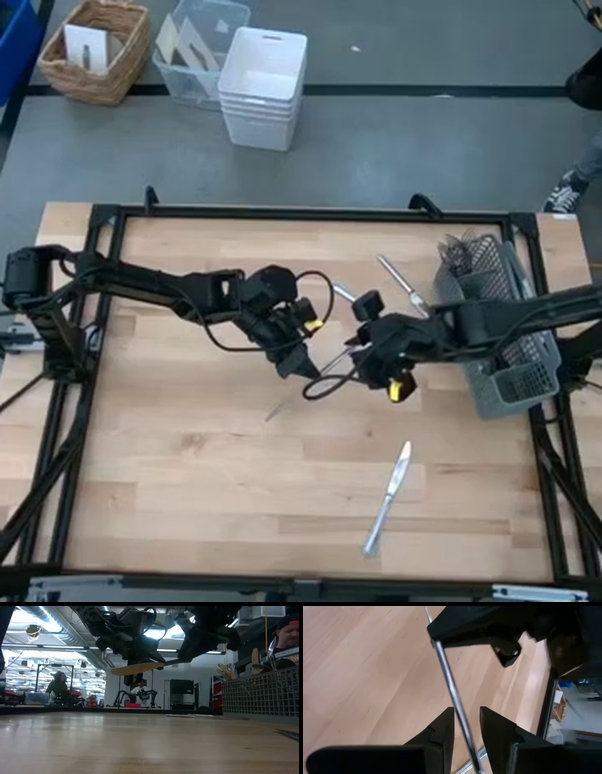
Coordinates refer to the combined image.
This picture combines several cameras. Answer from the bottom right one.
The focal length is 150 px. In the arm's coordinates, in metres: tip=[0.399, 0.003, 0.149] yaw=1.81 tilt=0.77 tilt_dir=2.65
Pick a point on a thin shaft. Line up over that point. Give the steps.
Thin shaft: at (452, 692)
Spot straight below the gripper: (465, 714)
Error right in the picture ≈ -0.007 m
Error up in the picture ≈ 0.016 m
Picture right, in the arm's axes = (cos(yaw), sin(yaw)) = (cos(1.81), sin(1.81)) = (-0.237, 0.972)
Picture up, in the arm's axes = (-sin(yaw), cos(yaw)) = (-0.972, -0.237)
Move = error right · picture right + error up · picture up = -0.007 · (-0.237, 0.972) + 0.016 · (-0.972, -0.237) = (-0.014, -0.011) m
Goal = tip + move = (0.399, 0.003) + (-0.014, -0.011) = (0.385, -0.008) m
Length of the move = √((-0.014)² + (-0.011)²) = 0.018 m
Lined up before the move (within 0.02 m)? 0.018 < 0.02, so yes
